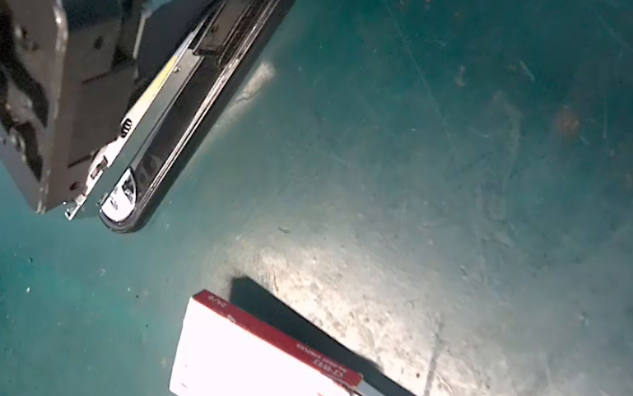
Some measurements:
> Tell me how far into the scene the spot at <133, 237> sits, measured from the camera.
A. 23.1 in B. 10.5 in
B
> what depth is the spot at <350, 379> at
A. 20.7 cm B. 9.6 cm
A
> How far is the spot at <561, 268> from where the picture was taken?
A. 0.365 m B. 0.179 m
B
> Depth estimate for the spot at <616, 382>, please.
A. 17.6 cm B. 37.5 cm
A
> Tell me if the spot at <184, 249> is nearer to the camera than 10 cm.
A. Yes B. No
B
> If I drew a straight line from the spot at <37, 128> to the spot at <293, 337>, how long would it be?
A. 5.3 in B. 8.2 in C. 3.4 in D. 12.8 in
A
